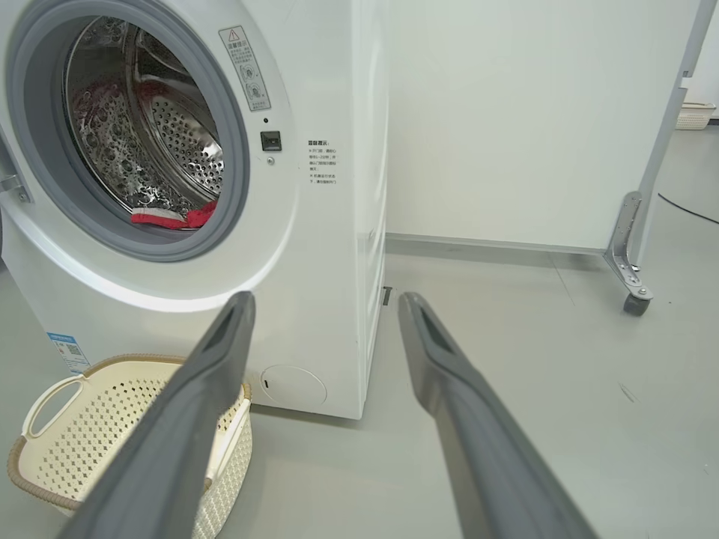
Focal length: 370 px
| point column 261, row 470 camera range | 0.53 m |
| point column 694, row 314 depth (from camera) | 0.87 m |
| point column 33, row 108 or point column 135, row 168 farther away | point column 135, row 168 |
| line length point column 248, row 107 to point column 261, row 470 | 0.49 m |
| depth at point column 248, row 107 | 0.36 m |
